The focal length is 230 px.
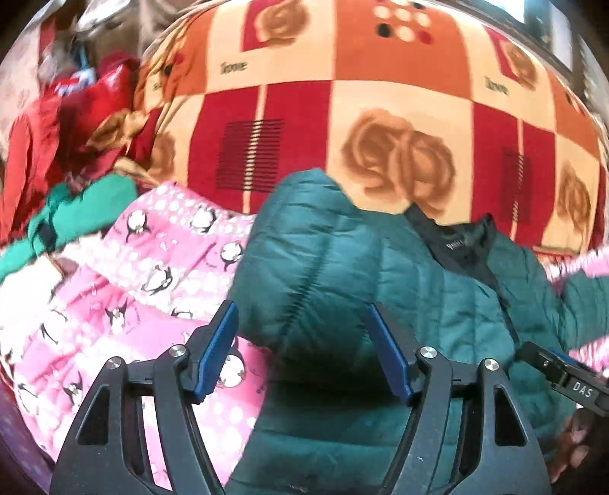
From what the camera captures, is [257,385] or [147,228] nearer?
[257,385]

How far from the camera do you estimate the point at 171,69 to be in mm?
353

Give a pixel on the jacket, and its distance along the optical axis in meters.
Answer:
[343,267], 0.169 meters

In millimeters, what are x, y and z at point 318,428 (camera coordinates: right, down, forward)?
(13, 140, 144)

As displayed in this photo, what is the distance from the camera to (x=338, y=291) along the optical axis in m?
0.16

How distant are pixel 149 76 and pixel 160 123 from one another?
0.15 m

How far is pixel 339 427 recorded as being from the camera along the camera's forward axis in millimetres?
143

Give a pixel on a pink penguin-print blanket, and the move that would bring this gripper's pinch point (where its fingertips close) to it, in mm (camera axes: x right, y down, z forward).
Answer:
[125, 273], offset (-247, -1, 129)

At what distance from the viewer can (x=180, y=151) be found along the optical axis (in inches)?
15.80

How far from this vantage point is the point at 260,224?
197mm

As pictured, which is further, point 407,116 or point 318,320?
point 407,116

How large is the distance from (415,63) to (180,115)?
47.5 centimetres

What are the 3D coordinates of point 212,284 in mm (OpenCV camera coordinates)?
(-112, 44, 276)

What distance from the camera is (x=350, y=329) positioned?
0.495 feet

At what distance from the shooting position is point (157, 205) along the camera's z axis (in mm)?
337

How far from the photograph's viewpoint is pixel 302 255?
0.553ft

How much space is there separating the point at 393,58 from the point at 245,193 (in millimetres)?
369

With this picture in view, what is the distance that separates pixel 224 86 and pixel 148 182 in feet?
0.81
